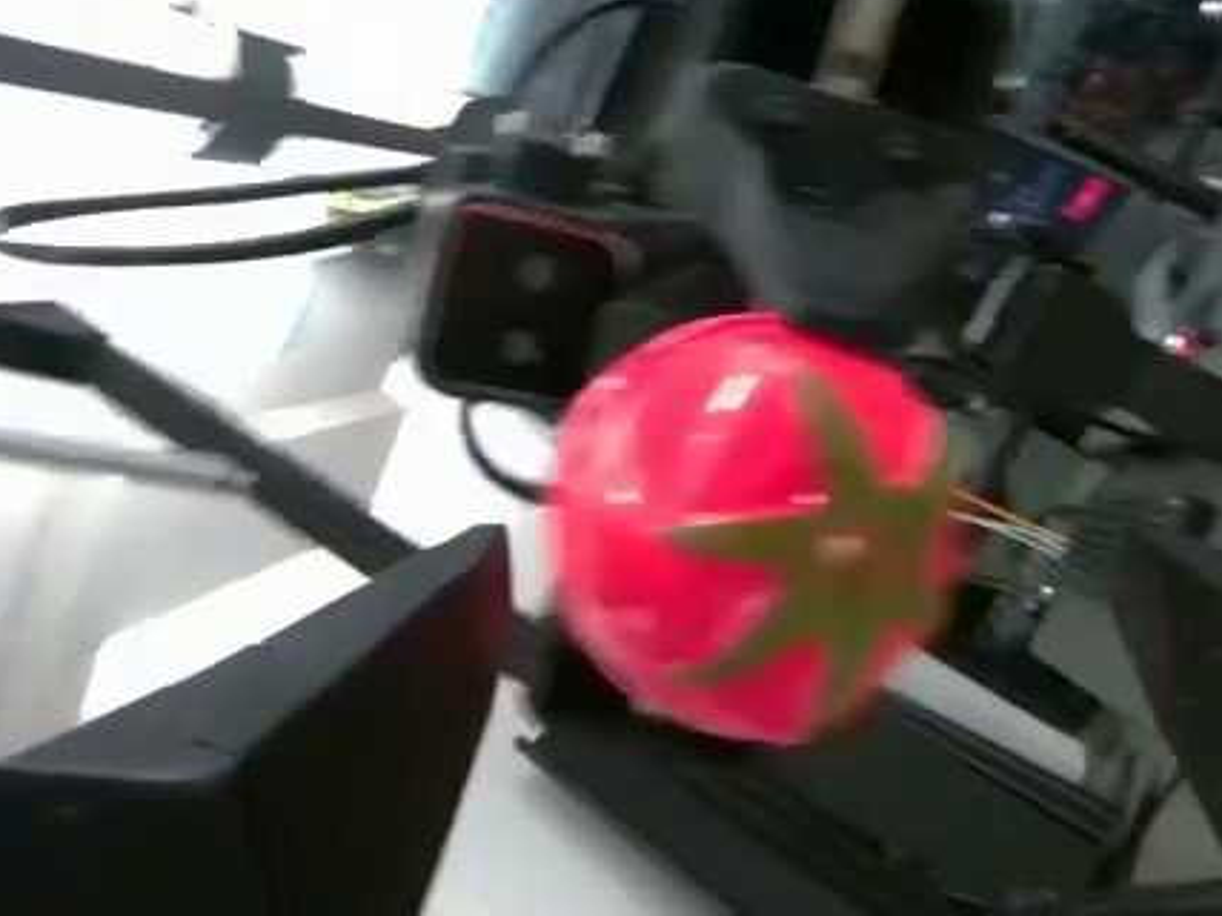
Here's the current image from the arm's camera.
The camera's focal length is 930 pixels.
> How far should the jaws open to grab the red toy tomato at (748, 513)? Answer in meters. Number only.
0.047
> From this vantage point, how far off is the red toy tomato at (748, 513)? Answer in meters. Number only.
0.102
